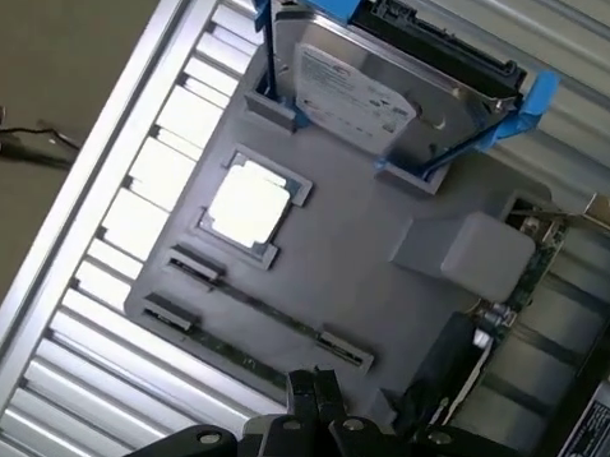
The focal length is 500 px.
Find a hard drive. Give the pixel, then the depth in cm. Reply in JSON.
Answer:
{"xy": [396, 93], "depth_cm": 21.3}

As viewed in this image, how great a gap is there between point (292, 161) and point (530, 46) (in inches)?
6.90

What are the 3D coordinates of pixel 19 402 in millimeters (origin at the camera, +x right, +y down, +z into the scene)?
(-201, 123, 335)

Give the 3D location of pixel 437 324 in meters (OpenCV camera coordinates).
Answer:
(0.085, 0.063, 0.330)

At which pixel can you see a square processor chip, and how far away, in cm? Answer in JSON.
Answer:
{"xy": [246, 204], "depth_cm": 31.6}

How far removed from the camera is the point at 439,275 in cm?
20.5

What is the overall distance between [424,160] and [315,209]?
81mm

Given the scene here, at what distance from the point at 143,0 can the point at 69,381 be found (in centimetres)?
108.4

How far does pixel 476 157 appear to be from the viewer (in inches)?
13.14

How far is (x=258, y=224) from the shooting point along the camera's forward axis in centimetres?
31.6

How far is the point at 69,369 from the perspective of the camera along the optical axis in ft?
1.104

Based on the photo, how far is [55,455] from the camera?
335 mm

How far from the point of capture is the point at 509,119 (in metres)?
0.195

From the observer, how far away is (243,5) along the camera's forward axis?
0.341m

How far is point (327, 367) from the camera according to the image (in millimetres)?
327

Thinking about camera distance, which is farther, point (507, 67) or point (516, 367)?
point (516, 367)

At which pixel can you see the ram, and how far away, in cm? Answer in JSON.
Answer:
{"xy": [268, 308], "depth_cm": 32.7}

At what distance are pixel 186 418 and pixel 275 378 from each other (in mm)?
70

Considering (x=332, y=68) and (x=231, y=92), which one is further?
(x=231, y=92)

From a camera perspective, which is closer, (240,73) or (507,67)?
(507,67)
